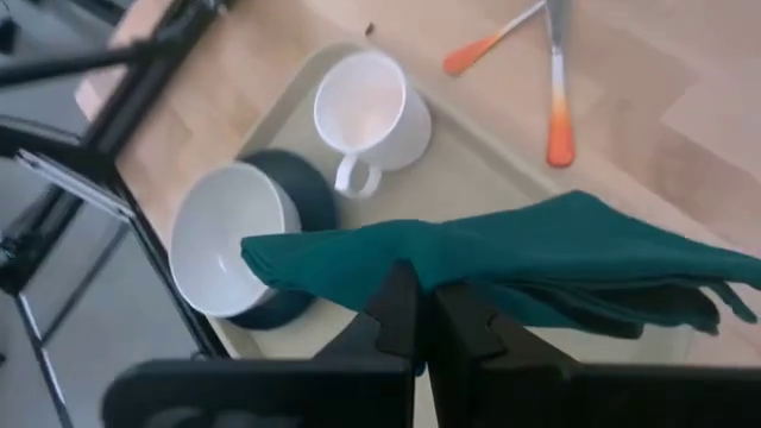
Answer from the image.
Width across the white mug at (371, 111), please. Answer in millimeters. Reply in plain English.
The estimated width of the white mug at (371, 111) is 83 mm.

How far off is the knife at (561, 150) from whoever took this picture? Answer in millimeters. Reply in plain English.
The knife at (561, 150) appears at a camera distance of 330 mm.

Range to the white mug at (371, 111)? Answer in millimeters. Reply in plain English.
The camera is separated from the white mug at (371, 111) by 340 mm.

